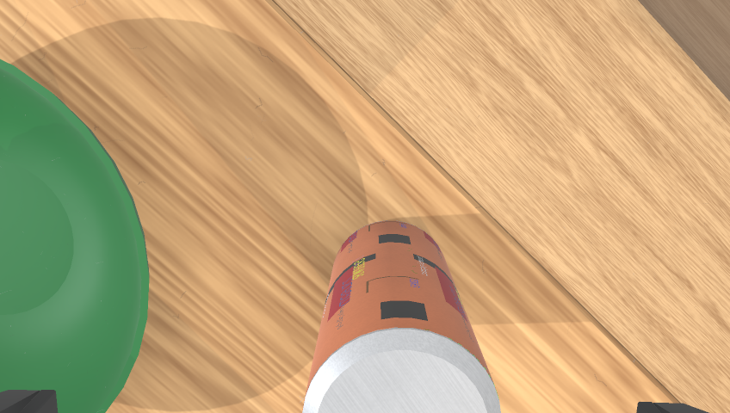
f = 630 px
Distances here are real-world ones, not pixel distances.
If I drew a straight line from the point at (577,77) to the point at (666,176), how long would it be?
The point at (666,176) lies at a distance from the point at (577,77) of about 20.4 cm.
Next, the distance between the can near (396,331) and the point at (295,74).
The actual distance between the can near (396,331) and the point at (295,74) is close to 15.2 cm.
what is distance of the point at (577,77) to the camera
From the look of it, the point at (577,77) is 90.8 cm from the camera.
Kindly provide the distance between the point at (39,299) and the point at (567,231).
The real-world distance between the point at (39,299) and the point at (567,231) is approximately 80.4 cm.
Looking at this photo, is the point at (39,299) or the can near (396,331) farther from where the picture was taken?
Of the point at (39,299) and the can near (396,331), the more distant from the viewpoint is the point at (39,299).
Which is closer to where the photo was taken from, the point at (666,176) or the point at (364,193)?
Of the point at (666,176) and the point at (364,193), the lower depth value goes to the point at (364,193).
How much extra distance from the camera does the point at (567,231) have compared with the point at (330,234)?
The depth offset of the point at (567,231) relative to the point at (330,234) is 66.3 cm.
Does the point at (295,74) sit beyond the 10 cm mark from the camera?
Yes
